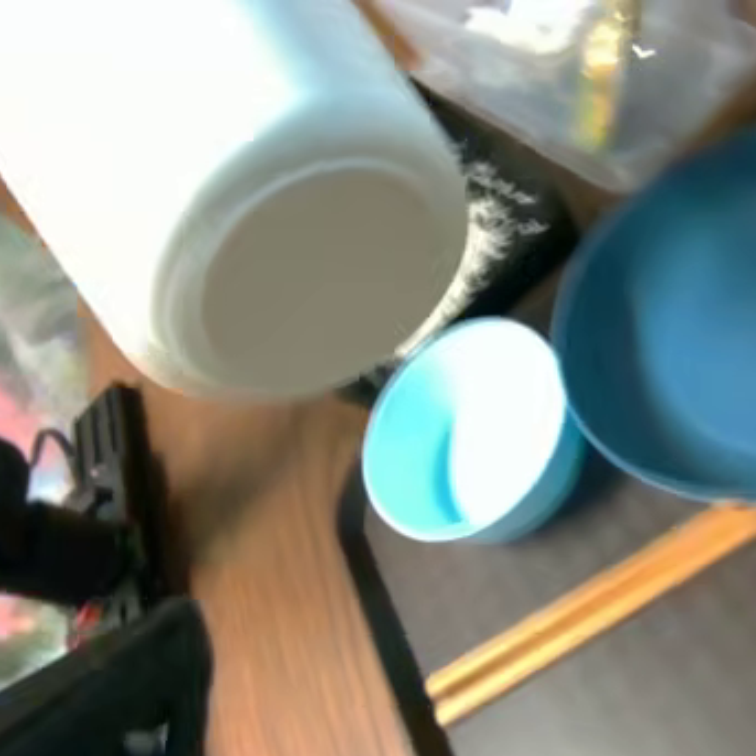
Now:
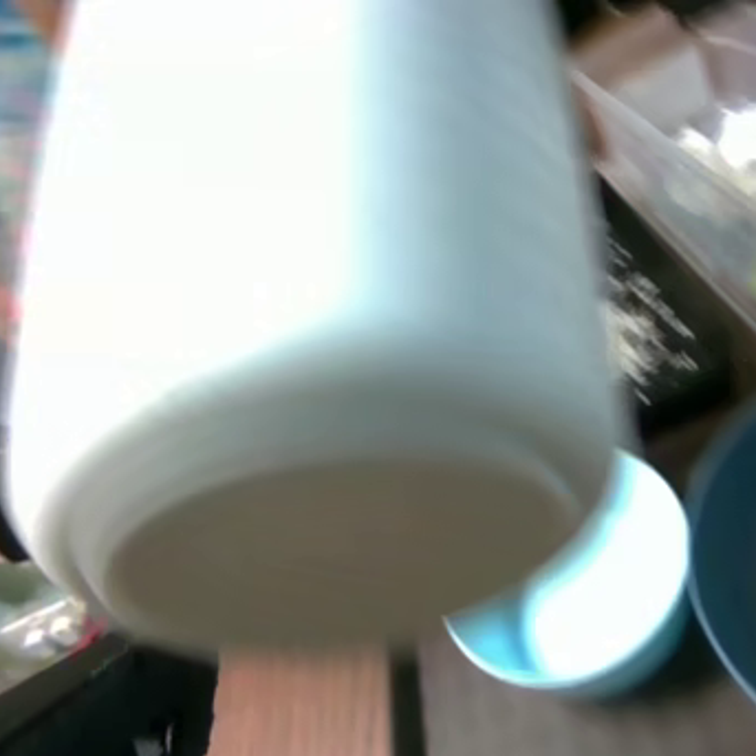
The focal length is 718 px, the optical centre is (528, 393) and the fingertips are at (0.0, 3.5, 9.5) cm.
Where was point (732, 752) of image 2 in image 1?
[646, 531]
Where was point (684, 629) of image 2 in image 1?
[580, 450]
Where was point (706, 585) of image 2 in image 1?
[584, 401]
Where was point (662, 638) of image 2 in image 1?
[564, 459]
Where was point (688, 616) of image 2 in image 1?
[579, 438]
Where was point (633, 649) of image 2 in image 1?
[543, 473]
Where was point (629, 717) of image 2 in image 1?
[559, 536]
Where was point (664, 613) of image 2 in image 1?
[557, 438]
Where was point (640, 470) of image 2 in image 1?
[505, 327]
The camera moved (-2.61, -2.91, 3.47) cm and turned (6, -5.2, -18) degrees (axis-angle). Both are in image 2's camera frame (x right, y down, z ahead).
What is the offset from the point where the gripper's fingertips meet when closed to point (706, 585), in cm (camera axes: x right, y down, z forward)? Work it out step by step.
In image 1: (584, 401)
Lens distortion: small
Without the rotation = (584, 401) rotated by (-6, 5.2, 18) degrees = (633, 503)
Parallax in y = 503 − 585 = -82 px
Pixels from centre = 503 − 393 = 110 px
Depth = (focal length × move down − pixels from centre × move ahead) / parallax = (718 × (-2.91) − 110 × 3.47) / (-82) = (-2089.38 − 381.7) / (-82) = -2471.08 / (-82) = 30.1 cm
Right of the camera = (x − centre x) × depth / focal length = (706 − 528) × 30.1 / 718 = 7.5 cm
Down from the camera = (y − centre y) × depth / focal length = (585 − 393) × 30.1 / 718 = 8.0 cm
From the fingertips = (right, down, depth) − fingertips = (7.5, 8.0, 30.1) − (0.0, 3.5, 9.5) = (7.5, 4.5, 20.6) cm
Is that point where the fingertips would close? no
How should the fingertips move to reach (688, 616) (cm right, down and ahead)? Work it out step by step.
In image 1: (579, 438)
Lens distortion: small
Without the rotation = (579, 438) rotated by (-6, 5.2, 18) degrees = (616, 538)
Parallax in y = 538 − 616 = -78 px
Pixels from centre = 538 − 393 = 145 px
Depth = (focal length × move down − pixels from centre × move ahead) / parallax = (718 × (-2.91) − 145 × 3.47) / (-78) = (-2089.38 − 503.15) / (-78) = -2592.53 / (-78) = 33.2 cm
Right of the camera = (x − centre x) × depth / focal length = (688 − 528) × 33.2 / 718 = 7.4 cm
Down from the camera = (y − centre y) × depth / focal length = (616 − 393) × 33.2 / 718 = 10.3 cm
From the fingertips = (right, down, depth) − fingertips = (7.4, 10.3, 33.2) − (0.0, 3.5, 9.5) = (7.4, 6.8, 23.7) cm
Is that point where the fingertips would close? no
